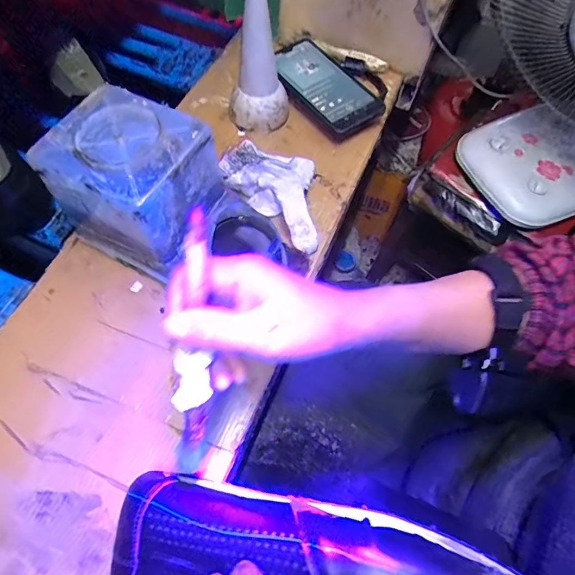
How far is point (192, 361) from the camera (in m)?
0.228
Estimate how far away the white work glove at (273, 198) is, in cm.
43.2
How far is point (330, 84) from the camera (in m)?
0.489
